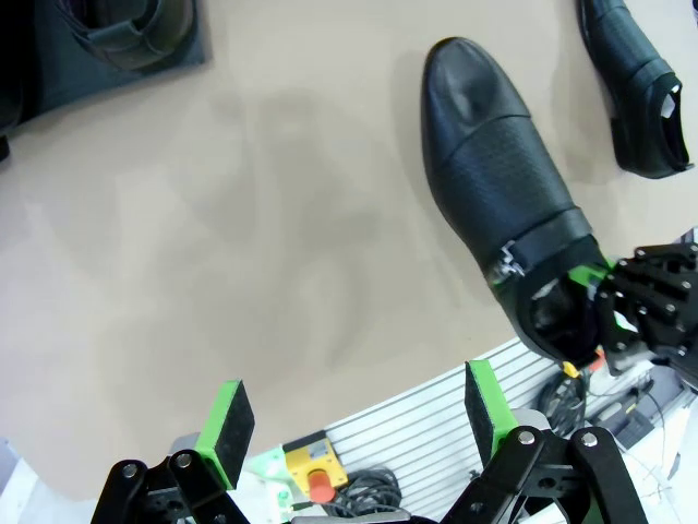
measured depth of the point at (312, 30) - 30 cm
nearest to cam (the point at (610, 447)|the point at (597, 249)) - The point at (610, 447)
dist the point at (611, 150) to the point at (256, 241) - 43 cm
further back: the point at (189, 195) or the point at (611, 231) - The point at (611, 231)
viewer distance to the point at (256, 241) - 35 cm
distance from camera to the point at (611, 150) - 41 cm
